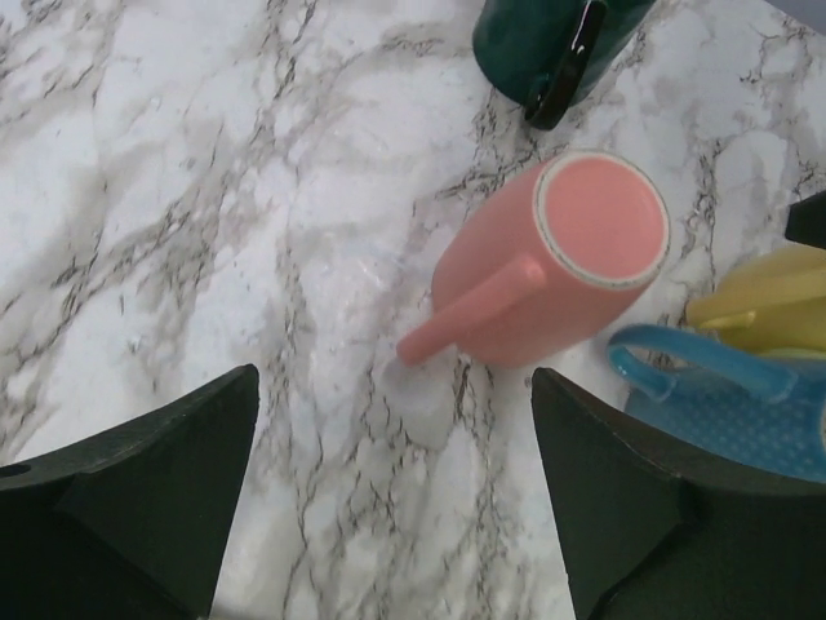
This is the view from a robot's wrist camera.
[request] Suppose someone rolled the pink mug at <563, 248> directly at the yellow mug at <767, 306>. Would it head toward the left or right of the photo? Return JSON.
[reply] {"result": "right"}
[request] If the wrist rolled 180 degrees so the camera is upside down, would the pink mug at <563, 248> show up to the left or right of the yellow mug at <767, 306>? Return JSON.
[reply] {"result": "right"}
